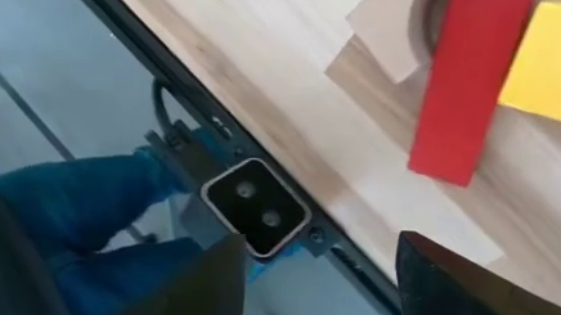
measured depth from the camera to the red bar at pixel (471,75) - 5.4 in.
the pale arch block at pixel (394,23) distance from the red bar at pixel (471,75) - 1.2 in.
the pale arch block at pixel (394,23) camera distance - 5.4 in.
